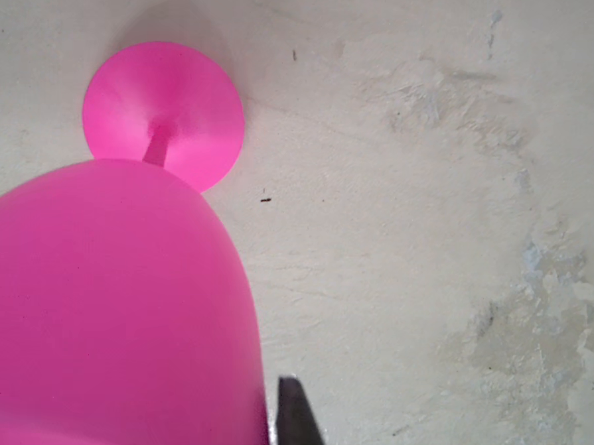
Is pixel (333, 162) nearer than 15 centimetres to the camera or not? no
ok so pixel (235, 230) and pixel (587, 428), which one is further away from the camera in this shot pixel (587, 428)
Distance to pixel (370, 400) exceeds distance to pixel (384, 16) by how much? 4.6 centimetres
Can you tell how far pixel (587, 109) is from the camera? 26.7 centimetres
